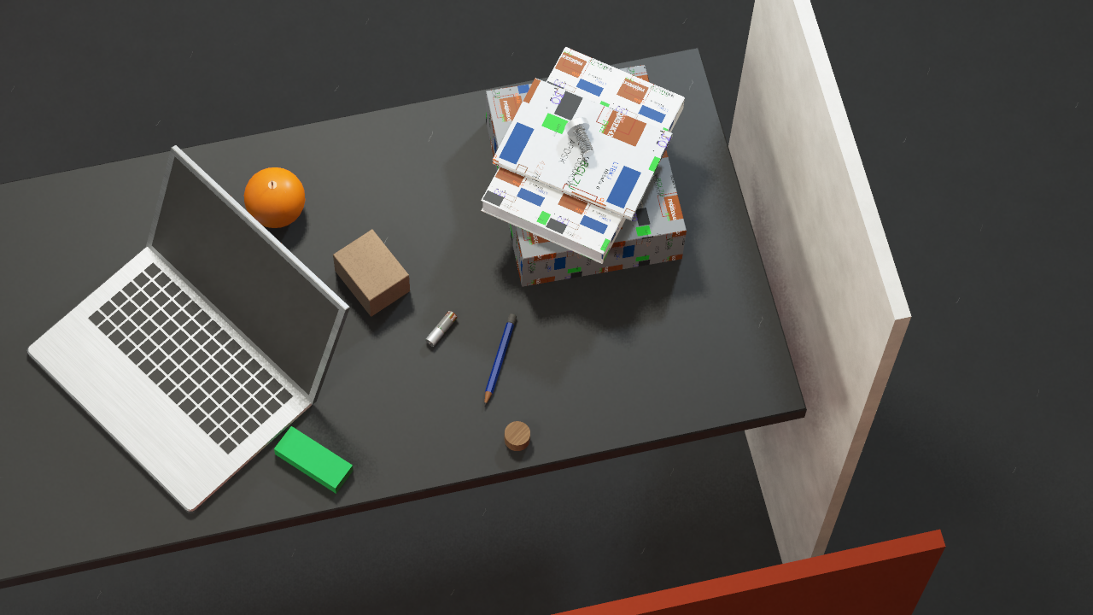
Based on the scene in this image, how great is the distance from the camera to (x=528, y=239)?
10.617 feet

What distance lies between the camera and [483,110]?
3407 mm

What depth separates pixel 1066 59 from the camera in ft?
14.466

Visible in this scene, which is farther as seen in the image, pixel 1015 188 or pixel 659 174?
pixel 1015 188

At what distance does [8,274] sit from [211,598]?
2.824 feet

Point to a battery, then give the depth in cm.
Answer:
[441,328], 325.9 cm

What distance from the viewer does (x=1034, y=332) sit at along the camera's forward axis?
4194 mm

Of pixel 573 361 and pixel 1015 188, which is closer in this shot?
pixel 573 361

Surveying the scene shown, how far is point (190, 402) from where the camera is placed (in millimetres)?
3211

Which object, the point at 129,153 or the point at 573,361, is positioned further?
the point at 129,153

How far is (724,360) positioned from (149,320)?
2.414 ft

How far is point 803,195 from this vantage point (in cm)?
334.5

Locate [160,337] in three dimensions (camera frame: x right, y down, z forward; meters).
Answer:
(-0.490, 0.039, 3.247)

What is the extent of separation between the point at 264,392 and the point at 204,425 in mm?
86

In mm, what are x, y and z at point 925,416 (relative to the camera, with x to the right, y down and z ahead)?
(612, 176, 4128)

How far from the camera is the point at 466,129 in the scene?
339.5cm

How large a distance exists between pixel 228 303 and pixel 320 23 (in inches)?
49.92

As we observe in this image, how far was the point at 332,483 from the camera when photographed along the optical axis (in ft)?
10.379

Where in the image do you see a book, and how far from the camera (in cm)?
[563, 159], 324.0 cm
